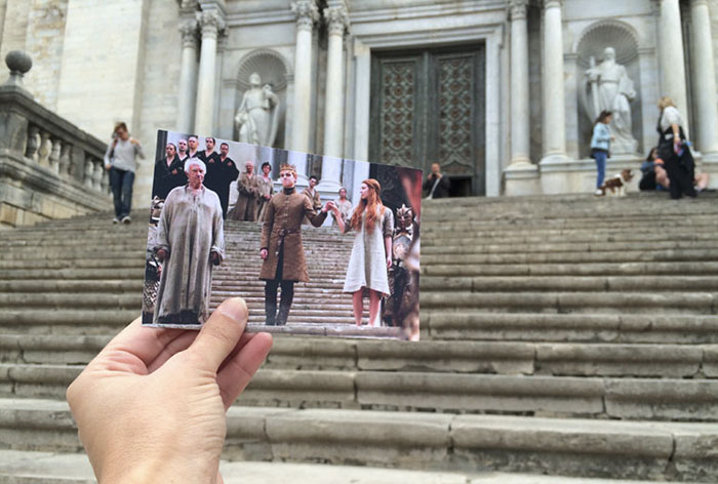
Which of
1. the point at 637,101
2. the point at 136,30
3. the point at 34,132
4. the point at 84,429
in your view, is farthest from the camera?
the point at 136,30

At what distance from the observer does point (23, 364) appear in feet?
16.6

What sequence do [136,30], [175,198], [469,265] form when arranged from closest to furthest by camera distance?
[175,198], [469,265], [136,30]

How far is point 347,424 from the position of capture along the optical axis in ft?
11.7

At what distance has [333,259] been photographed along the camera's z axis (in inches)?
64.2

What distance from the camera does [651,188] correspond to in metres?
11.3

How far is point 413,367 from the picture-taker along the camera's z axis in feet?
14.8

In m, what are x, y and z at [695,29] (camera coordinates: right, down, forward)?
(7.23, -4.57, 13.82)

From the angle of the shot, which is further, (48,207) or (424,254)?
(48,207)

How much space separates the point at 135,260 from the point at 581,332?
4.88 meters

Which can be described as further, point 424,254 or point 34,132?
point 34,132

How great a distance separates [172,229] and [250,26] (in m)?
16.0

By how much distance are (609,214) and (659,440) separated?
227 inches

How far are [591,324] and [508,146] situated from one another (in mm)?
10332

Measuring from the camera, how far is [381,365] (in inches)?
179

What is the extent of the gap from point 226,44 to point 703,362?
14.5 meters

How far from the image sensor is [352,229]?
1.67m

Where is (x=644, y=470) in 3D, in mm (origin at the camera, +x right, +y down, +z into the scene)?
(1437, 1148, 3240)

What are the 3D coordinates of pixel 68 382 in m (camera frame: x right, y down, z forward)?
(-2.07, 1.00, 4.59)

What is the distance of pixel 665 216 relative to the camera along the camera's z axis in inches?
325

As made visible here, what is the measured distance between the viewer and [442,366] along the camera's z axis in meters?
4.50

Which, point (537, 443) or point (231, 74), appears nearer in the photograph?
point (537, 443)

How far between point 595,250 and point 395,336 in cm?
572
